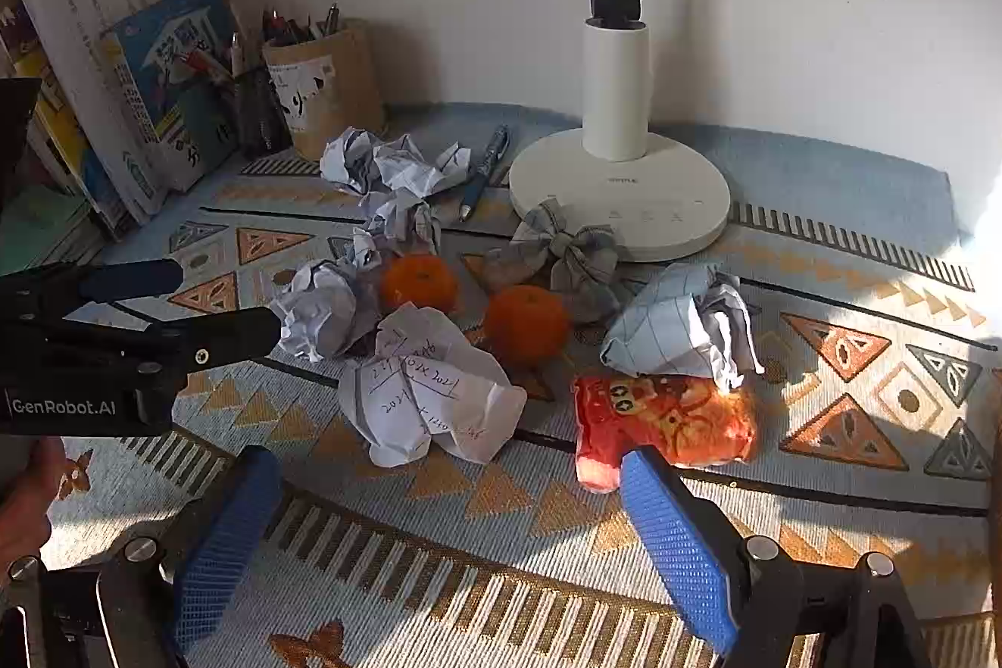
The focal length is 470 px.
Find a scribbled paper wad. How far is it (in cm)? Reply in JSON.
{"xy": [426, 392], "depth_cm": 16.5}
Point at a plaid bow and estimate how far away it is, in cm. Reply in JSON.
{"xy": [563, 248], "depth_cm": 24.8}
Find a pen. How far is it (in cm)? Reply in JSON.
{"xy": [483, 176], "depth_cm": 33.1}
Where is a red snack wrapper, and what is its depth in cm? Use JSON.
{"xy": [669, 419], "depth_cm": 17.0}
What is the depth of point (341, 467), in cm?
20.3
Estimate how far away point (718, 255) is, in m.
0.253
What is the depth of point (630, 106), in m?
0.276
